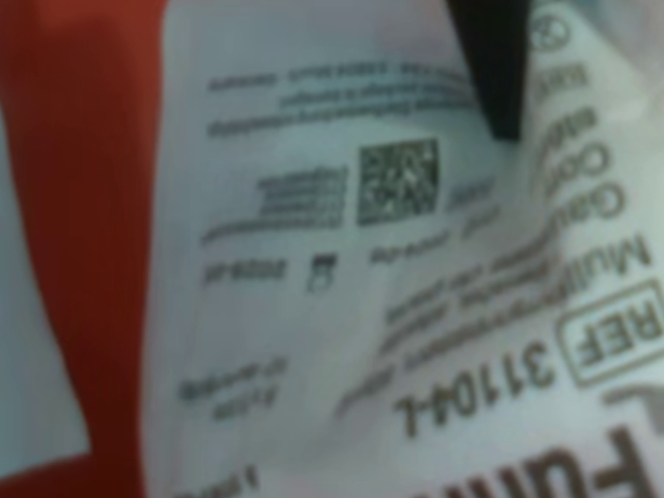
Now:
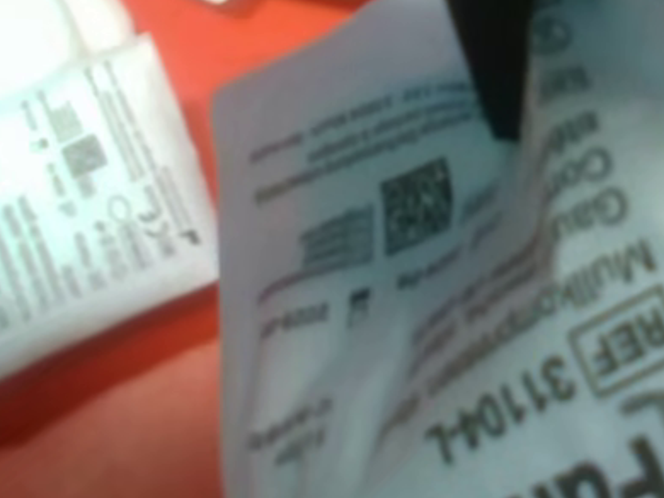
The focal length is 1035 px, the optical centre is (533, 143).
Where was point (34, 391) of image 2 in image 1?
out of view
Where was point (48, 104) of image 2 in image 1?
out of view
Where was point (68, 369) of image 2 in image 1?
out of view
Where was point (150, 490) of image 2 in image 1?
out of view
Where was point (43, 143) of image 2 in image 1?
out of view
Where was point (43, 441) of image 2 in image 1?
out of view
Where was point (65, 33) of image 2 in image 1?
out of view
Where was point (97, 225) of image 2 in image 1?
out of view
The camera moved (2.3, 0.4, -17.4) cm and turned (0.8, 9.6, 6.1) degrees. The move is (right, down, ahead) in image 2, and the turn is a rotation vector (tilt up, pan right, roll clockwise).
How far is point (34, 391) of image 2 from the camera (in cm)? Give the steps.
In image 1: out of view, so can't triangulate
Estimated depth ≈ 25.8 cm
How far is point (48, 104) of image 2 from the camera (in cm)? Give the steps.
In image 1: out of view, so can't triangulate
Estimated depth ≈ 25.8 cm
